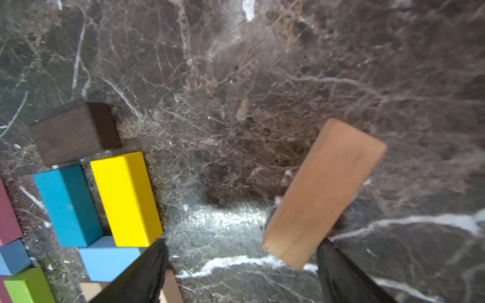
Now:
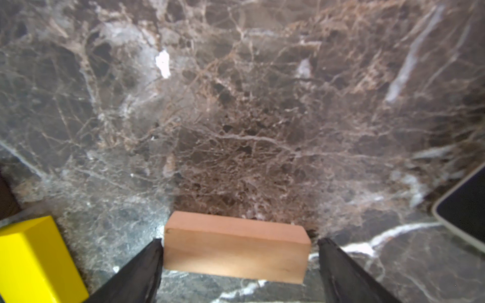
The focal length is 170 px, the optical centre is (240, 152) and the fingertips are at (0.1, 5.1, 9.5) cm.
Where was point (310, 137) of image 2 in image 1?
[402, 78]
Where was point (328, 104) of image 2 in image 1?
[432, 37]
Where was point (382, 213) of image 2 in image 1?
out of view
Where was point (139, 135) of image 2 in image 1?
[219, 78]
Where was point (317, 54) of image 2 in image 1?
out of view
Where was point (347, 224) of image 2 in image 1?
[442, 188]
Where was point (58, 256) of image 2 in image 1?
[144, 185]
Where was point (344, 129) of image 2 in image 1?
[451, 68]
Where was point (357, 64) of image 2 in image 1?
out of view
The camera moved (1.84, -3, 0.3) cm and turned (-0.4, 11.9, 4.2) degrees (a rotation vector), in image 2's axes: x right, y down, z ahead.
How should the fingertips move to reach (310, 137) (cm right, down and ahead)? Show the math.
In image 1: (402, 78)
Lens distortion: small
Without the rotation = (402, 78) rotated by (0.4, -11.9, -4.2) degrees = (341, 79)
Shift in y = 79 − 137 = -58 px
Pixels from centre = 79 − 152 = -73 px
Depth = (focal length × move down − pixels from centre × move ahead) / shift = (170 × (-3) − (-73) × 0.3) / (-58) = (-510 − (-21.9)) / (-58) = -488.1 / (-58) = 8.4 cm
Right of the camera = (x − centre x) × depth / focal length = (310 − 240) × 8.4 / 170 = 3.5 cm
Down from the camera = (y − centre y) × depth / focal length = (137 − 152) × 8.4 / 170 = -0.7 cm
From the fingertips = (right, down, depth) − fingertips = (3.5, -0.7, 8.4) − (0.1, 5.1, 9.5) = (3.4, -5.8, -1.1) cm
Is that point where the fingertips would close? no
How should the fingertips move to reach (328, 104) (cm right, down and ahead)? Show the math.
In image 1: (432, 37)
Lens distortion: small
Without the rotation = (432, 37) rotated by (0.4, -11.9, -4.2) degrees = (360, 45)
Shift in y = 45 − 104 = -59 px
Pixels from centre = 45 − 152 = -107 px
Depth = (focal length × move down − pixels from centre × move ahead) / shift = (170 × (-3) − (-107) × 0.3) / (-59) = (-510 − (-32.1)) / (-59) = -477.9 / (-59) = 8.1 cm
Right of the camera ≈ 4.2 cm
Down from the camera ≈ -2.1 cm
From the fingertips = (right, down, depth) − fingertips = (4.2, -2.1, 8.1) − (0.1, 5.1, 9.5) = (4.1, -7.2, -1.4) cm
Is that point where the fingertips would close? no
